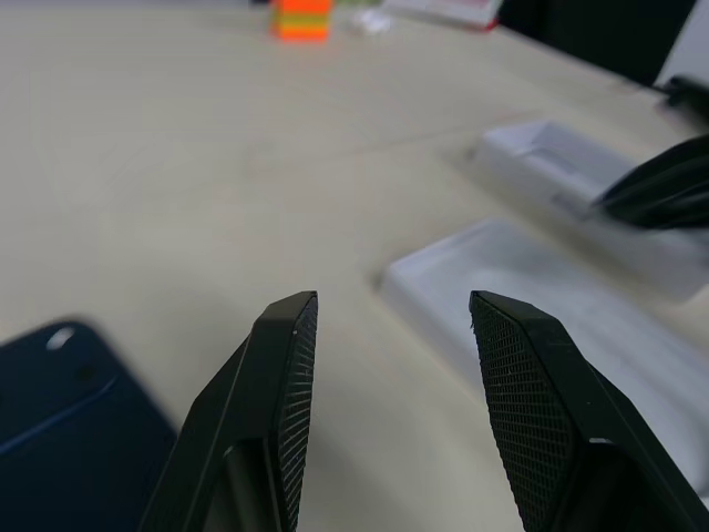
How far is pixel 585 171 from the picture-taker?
35.9 cm

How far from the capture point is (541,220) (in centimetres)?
29.9

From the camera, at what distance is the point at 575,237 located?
0.290m

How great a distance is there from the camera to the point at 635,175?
17.8 centimetres

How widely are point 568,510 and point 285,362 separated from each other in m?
0.047

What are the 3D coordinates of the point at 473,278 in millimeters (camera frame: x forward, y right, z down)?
(233, 62, 5)

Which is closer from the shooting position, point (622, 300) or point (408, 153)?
point (622, 300)

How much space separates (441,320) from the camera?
202 millimetres

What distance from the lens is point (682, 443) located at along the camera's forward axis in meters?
0.184

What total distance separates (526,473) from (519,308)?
0.030 meters

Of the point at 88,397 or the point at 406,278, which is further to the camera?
the point at 406,278

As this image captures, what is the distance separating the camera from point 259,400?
0.207 ft

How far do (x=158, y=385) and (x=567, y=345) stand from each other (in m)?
0.145

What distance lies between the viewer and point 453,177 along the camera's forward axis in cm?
31.9

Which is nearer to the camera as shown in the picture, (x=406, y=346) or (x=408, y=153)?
(x=406, y=346)

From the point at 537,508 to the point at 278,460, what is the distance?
0.135 feet

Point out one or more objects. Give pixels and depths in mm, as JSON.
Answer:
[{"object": "phone", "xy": [54, 411], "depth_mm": 145}]

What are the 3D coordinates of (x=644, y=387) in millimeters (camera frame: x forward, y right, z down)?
(202, 134, 55)
